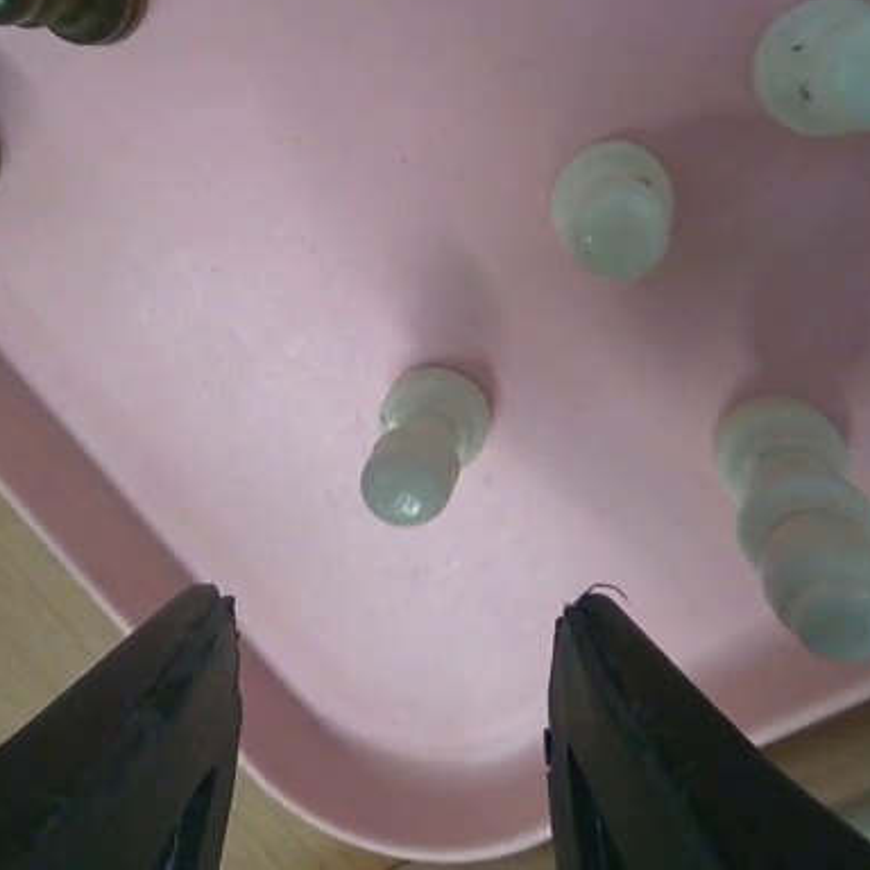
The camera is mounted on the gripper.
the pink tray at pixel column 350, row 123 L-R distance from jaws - Left by 0.8 cm.
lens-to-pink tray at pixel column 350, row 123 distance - 12.5 cm.
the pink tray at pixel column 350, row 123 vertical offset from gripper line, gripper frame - Up by 4.3 cm.
